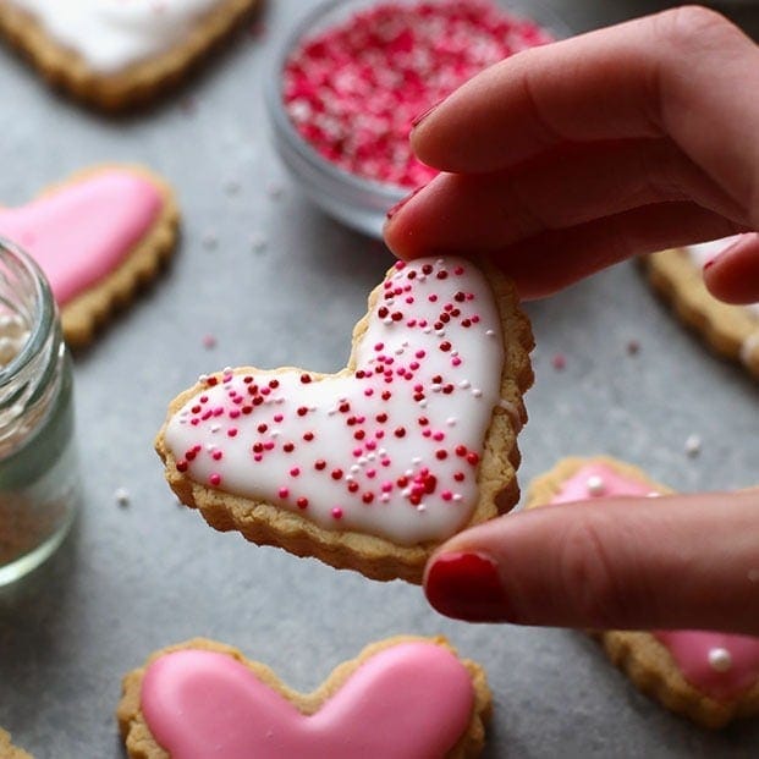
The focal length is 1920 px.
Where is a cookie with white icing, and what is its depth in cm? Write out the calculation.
Position in the image: (369, 430)
Endpoints: (201, 511), (531, 346)
Apparent span = sqrt((531 - 201)^2 + (511 - 346)^2) = 369 px
Actual span ≈ 5.9 cm
Depth = focal length * actual span / apparent span = 1920 * 5.9 / 369 = 30.7 cm
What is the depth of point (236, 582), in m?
0.377
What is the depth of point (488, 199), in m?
0.338
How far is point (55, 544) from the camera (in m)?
0.380
